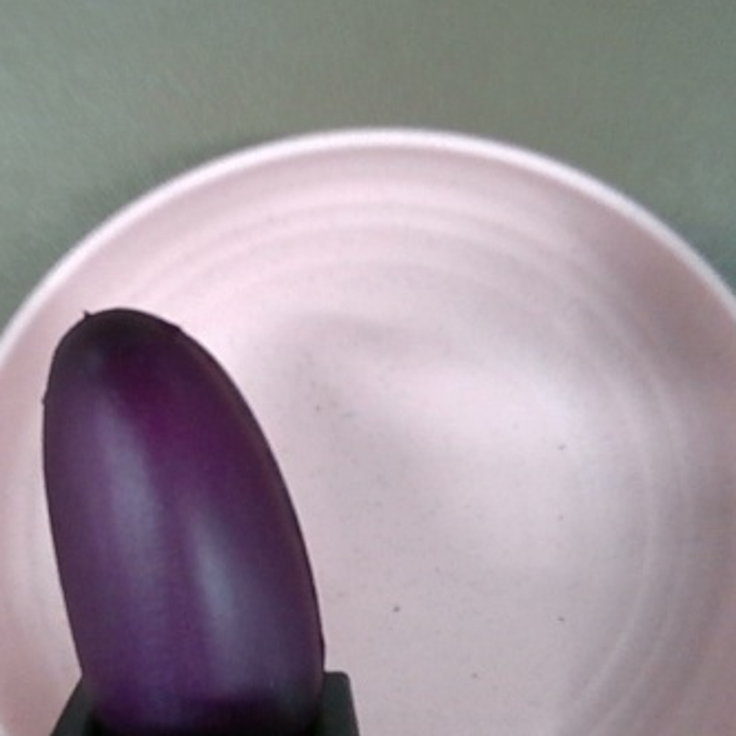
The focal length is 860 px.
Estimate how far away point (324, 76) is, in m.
0.20
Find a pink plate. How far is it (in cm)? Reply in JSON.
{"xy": [530, 417], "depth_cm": 20.6}
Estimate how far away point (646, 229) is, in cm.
17.8
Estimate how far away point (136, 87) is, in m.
0.20
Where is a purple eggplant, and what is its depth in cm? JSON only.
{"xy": [180, 550], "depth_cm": 11.8}
